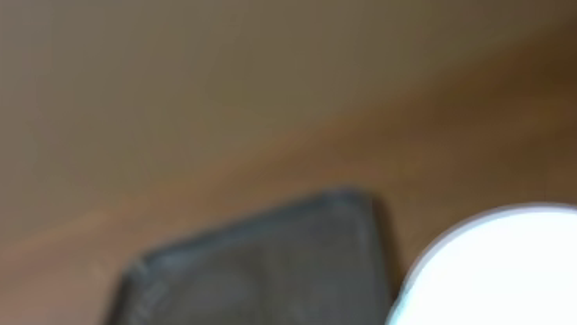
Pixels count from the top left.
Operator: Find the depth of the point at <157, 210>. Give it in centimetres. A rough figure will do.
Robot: 68 centimetres from the camera.
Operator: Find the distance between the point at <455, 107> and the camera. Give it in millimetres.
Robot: The point at <455, 107> sits about 581 millimetres away.
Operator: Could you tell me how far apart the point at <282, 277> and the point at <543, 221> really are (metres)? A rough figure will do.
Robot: Around 0.24 metres, point to point.
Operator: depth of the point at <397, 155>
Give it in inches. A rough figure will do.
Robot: Looks like 22 inches.
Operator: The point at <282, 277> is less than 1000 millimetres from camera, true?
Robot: Yes
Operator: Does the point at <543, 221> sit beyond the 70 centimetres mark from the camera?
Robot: No
